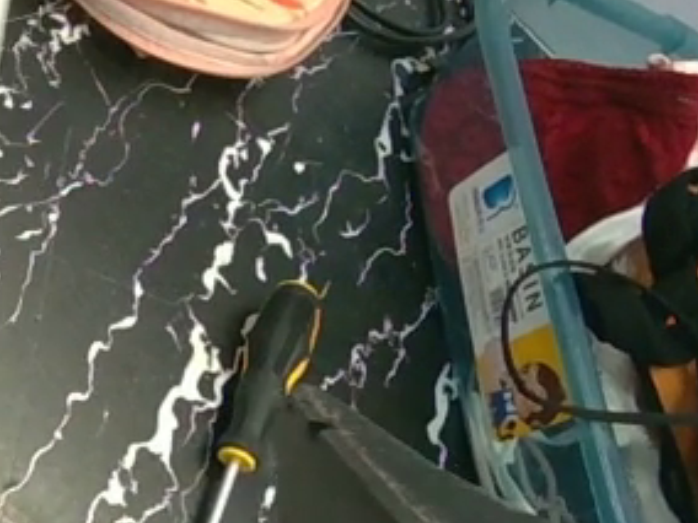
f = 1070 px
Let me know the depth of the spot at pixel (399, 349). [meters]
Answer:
About 0.506 m
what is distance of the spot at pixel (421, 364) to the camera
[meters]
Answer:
About 0.511 m
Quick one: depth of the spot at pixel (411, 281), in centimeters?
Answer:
About 53.4 cm
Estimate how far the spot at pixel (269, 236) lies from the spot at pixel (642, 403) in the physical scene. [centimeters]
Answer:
About 17.0 cm
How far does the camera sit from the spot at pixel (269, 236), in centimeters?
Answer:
About 47.8 cm
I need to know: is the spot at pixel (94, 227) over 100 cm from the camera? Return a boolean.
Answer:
False
